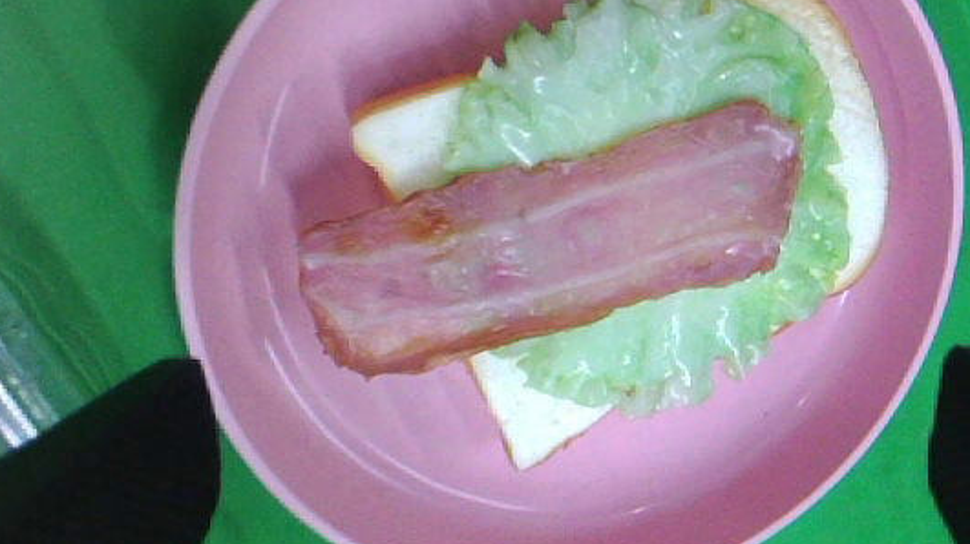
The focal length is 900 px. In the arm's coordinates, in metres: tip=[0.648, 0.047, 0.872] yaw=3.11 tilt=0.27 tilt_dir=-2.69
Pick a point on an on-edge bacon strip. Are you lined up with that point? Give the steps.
On-edge bacon strip: at (490, 260)
Going straight down, the gripper lands at: (463, 209)
Gap right in the picture ≈ 0.006 m
Gap up in the picture ≈ -0.014 m
Picture right, in the arm's axes = (cos(yaw), sin(yaw)) = (cos(3.11), sin(3.11)) = (-1.000, 0.032)
Picture up, in the arm's axes = (-sin(yaw), cos(yaw)) = (-0.032, -1.000)
Move = gap right × picture right + gap up × picture up = 0.006 × (-1.000, 0.032) + (-0.014) × (-0.032, -1.000) = (-0.006, 0.014) m
Target = tip + move = (0.648, 0.047) + (-0.006, 0.014) = (0.642, 0.061) m
Distance to move = √((-0.006)² + 0.014²) = 0.015 m
Lined up (within 0.02 m)? 0.015 < 0.02, so yes
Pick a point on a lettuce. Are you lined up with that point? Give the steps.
Lettuce: at (643, 53)
Going straight down, the gripper lands at: (463, 209)
Gap right in the picture ≈ 0.046 m
Gap up in the picture ≈ 0.036 m
Picture right, in the arm's axes = (cos(yaw), sin(yaw)) = (cos(3.11), sin(3.11)) = (-1.000, 0.032)
Picture up, in the arm's axes = (-sin(yaw), cos(yaw)) = (-0.032, -1.000)
Move = gap right × picture right + gap up × picture up = 0.046 × (-1.000, 0.032) + 0.036 × (-0.032, -1.000) = (-0.047, -0.035) m
Target = tip + move = (0.648, 0.047) + (-0.047, -0.035) = (0.601, 0.012) m
Distance to move = √((-0.047)² + (-0.035)²) = 0.059 m
Lined up (within 0.02 m)? 0.059 ≥ 0.02, so no
